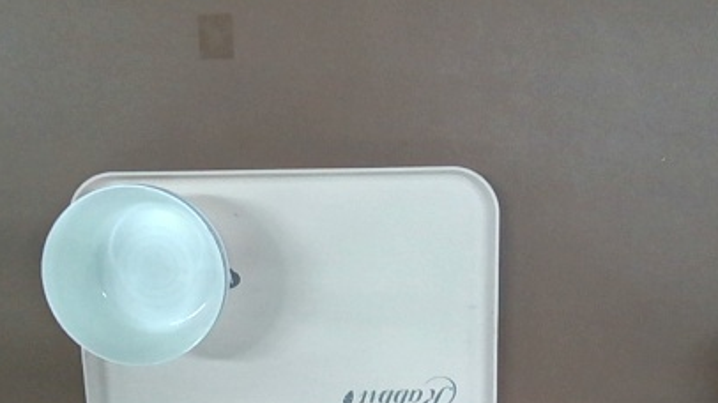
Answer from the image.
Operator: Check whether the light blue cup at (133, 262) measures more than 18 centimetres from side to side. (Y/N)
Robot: N
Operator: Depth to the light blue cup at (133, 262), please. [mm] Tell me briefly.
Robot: From the viewpoint of this photo, the light blue cup at (133, 262) is 478 millimetres away.
